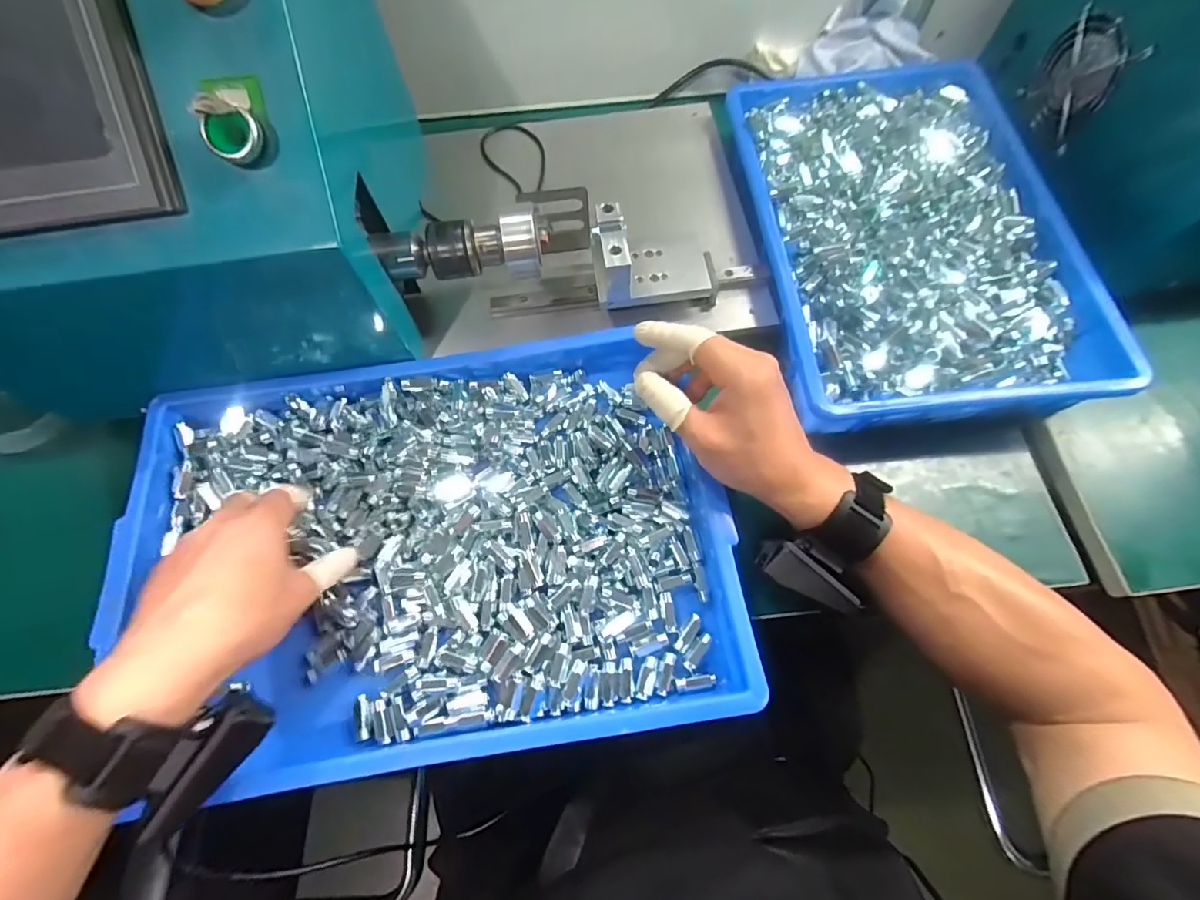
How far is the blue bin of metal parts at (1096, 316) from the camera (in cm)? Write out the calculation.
Endpoints: (906, 66), (987, 416)
Actual size ≈ 32.2 cm
Size in pixels = √((987 − 906)² + (416 − 66)²) = 359 px
Focal length ≈ 510 px
Depth = focal length × actual size ÷ size in pixels = 510 × 32.2 ÷ 359 = 45.7 cm
